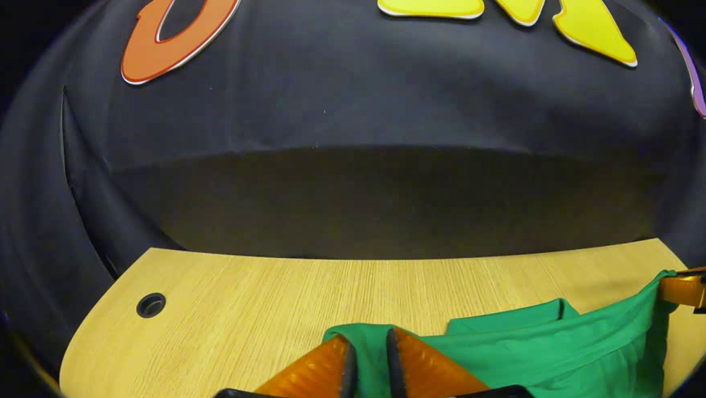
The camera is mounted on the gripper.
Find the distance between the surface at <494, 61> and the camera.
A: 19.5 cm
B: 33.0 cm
A: 19.5 cm
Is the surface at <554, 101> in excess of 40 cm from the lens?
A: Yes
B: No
B: No
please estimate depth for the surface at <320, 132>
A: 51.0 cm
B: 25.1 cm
B: 25.1 cm
